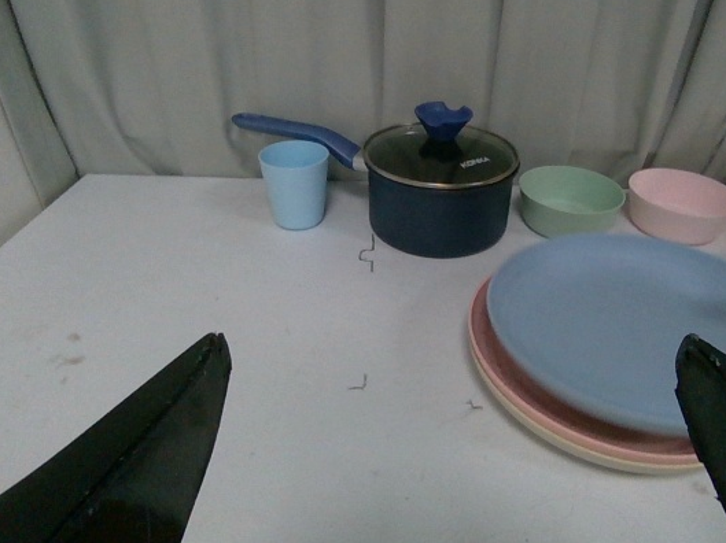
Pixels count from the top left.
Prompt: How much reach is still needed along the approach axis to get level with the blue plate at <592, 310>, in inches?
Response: The blue plate at <592, 310>: 11.1 in.

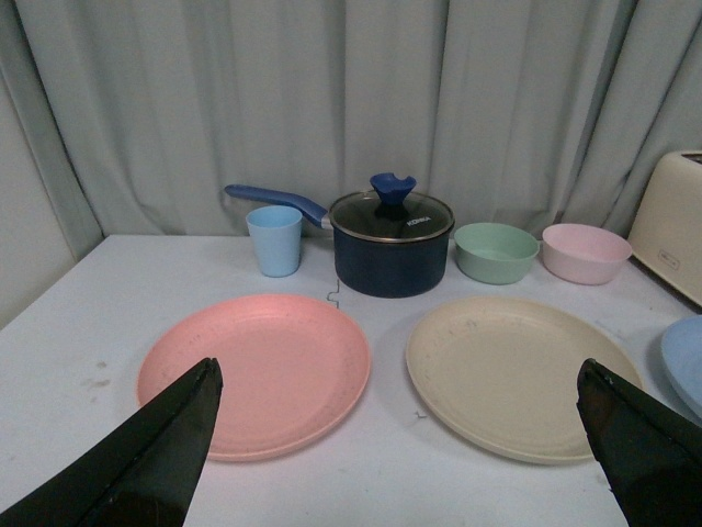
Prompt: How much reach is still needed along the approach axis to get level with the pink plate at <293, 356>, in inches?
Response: The pink plate at <293, 356>: 11.4 in.

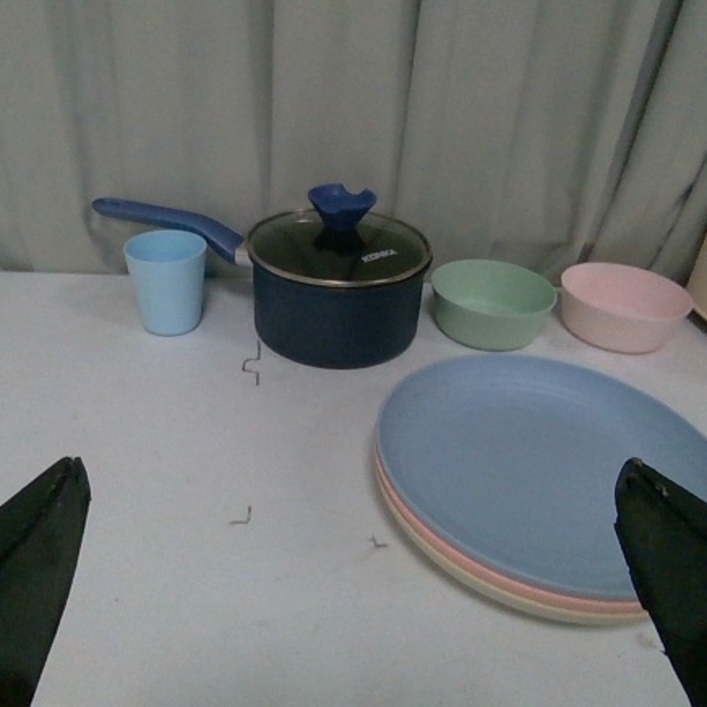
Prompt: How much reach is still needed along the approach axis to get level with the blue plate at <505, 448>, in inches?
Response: The blue plate at <505, 448>: 11.4 in.

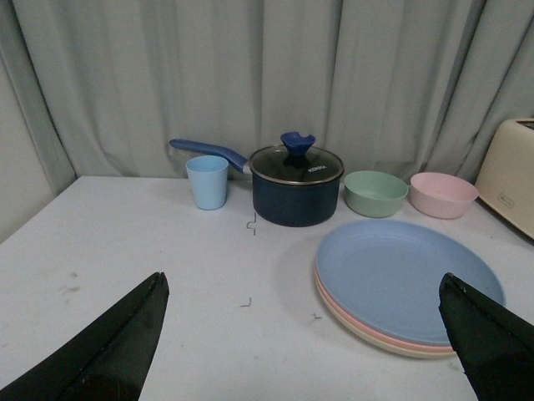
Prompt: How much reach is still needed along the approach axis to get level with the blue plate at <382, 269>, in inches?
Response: The blue plate at <382, 269>: 11.2 in.

